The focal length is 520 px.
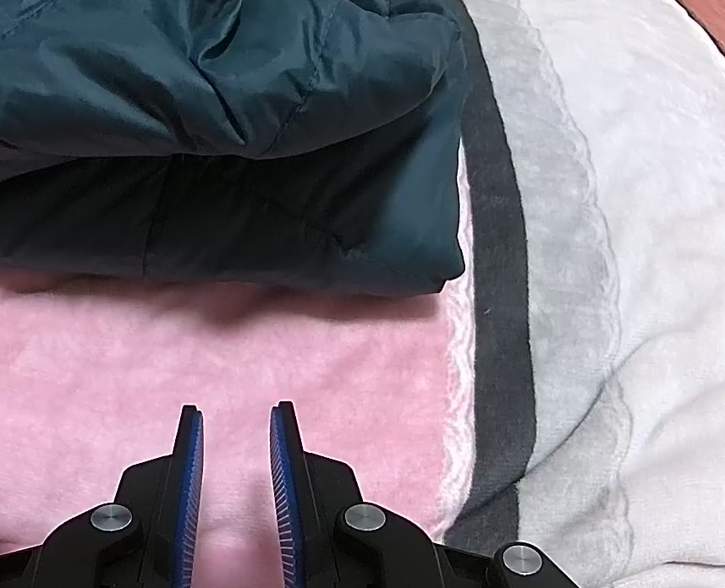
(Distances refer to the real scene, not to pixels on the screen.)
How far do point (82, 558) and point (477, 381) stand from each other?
179 millimetres

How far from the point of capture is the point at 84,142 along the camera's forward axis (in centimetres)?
12.5

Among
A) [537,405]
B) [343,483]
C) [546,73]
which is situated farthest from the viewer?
[546,73]

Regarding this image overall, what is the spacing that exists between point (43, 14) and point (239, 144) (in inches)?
3.07

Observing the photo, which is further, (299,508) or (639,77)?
(639,77)

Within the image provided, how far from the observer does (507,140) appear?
28.0 cm

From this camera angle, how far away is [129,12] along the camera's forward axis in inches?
4.70

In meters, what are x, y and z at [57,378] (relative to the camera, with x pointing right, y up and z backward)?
(-0.120, -0.035, -0.180)

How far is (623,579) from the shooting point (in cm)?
17.7

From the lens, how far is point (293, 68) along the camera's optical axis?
0.392 ft

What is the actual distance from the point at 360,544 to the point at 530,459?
151 millimetres

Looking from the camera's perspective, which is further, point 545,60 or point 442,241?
point 545,60

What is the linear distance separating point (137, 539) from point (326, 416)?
13.1 centimetres

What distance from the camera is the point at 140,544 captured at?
2.68 inches

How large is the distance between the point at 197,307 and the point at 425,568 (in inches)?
6.42

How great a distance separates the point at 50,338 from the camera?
18.6cm

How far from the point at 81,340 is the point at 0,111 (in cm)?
10.6

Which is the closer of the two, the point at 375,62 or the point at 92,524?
the point at 92,524

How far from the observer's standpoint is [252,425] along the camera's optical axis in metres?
0.191

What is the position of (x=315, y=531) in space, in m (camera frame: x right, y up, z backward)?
(-0.006, -0.038, -0.077)

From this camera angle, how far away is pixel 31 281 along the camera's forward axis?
7.60 inches

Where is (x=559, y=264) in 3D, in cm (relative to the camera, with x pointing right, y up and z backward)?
(10.0, 1.4, -24.7)

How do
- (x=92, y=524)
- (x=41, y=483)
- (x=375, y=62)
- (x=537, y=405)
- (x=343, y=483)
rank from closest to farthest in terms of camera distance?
1. (x=92, y=524)
2. (x=343, y=483)
3. (x=375, y=62)
4. (x=41, y=483)
5. (x=537, y=405)
